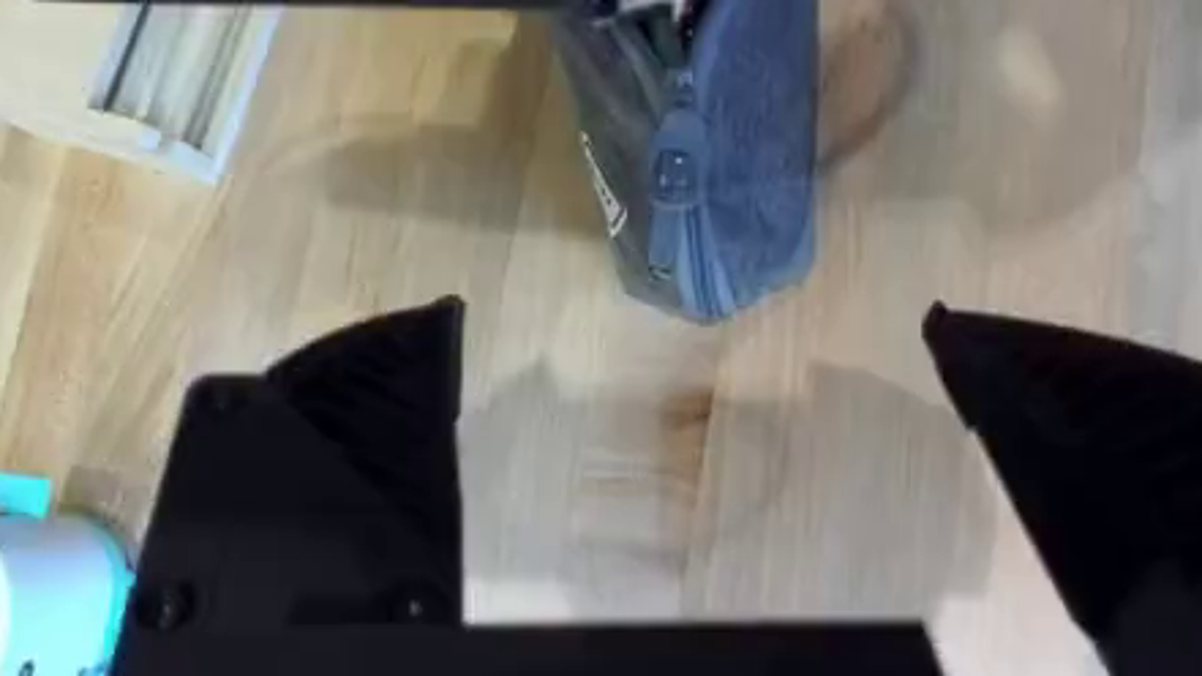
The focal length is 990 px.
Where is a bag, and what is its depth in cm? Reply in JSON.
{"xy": [696, 107], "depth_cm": 31.8}
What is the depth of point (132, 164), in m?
0.478
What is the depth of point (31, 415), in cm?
46.3
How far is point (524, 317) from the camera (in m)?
0.416
